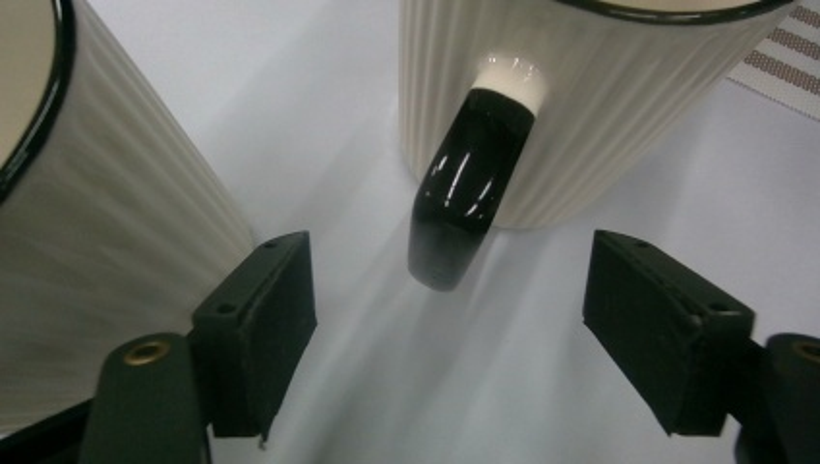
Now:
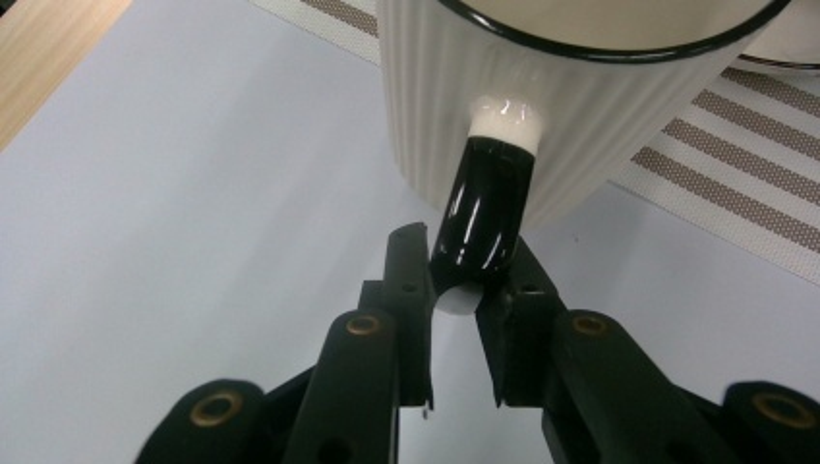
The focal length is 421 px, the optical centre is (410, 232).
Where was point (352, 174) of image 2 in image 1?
out of view
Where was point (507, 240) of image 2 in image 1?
on the gripper
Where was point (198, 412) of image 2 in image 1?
on the gripper
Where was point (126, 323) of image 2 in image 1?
out of view
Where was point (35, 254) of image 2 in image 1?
out of view
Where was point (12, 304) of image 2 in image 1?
out of view
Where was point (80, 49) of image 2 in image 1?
out of view
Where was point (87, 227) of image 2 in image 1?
out of view
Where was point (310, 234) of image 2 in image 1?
out of view
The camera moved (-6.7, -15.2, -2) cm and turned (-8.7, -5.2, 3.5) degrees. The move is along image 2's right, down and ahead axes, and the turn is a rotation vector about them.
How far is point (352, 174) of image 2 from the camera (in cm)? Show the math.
Same point in image 1: out of view, so can't triangulate
Depth by eye ≈ 21.6 cm
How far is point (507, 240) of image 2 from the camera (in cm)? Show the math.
Same point in image 1: it moves with the camera, so can't triangulate
Depth by eye ≈ 7.7 cm
